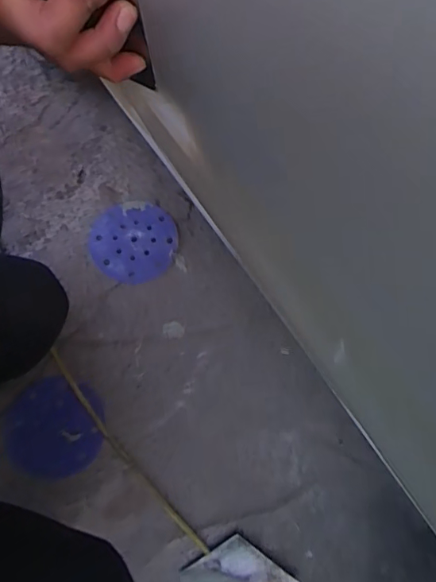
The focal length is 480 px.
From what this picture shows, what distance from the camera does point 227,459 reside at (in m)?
0.737

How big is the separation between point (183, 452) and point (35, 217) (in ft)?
1.512

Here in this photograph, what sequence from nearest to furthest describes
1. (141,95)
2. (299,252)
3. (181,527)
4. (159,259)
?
(141,95)
(299,252)
(181,527)
(159,259)

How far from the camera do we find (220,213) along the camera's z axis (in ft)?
1.902

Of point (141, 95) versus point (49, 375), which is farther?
point (49, 375)

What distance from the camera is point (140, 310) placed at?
779 mm

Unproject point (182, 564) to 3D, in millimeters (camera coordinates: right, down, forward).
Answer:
(-51, 386, 693)

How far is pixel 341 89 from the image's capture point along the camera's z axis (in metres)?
0.590

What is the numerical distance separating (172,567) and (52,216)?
57.4cm

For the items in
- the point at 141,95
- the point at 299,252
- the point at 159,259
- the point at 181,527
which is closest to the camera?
the point at 141,95

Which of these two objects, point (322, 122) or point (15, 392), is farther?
point (15, 392)

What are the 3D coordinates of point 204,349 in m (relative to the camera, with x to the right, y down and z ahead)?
(-0.022, 0.093, 0.779)

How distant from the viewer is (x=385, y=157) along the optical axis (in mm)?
577

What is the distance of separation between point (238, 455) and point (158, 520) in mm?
145

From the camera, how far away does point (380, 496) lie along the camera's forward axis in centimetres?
76.8

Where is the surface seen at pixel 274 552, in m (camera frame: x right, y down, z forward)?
(0.082, 0.379, 0.711)

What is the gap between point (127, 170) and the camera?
84.0 centimetres

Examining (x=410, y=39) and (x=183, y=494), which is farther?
(x=183, y=494)

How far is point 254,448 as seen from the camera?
74.3 cm

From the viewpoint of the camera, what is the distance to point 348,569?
0.682 meters

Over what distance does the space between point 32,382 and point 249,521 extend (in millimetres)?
384

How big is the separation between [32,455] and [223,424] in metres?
0.288

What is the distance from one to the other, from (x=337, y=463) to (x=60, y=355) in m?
0.455
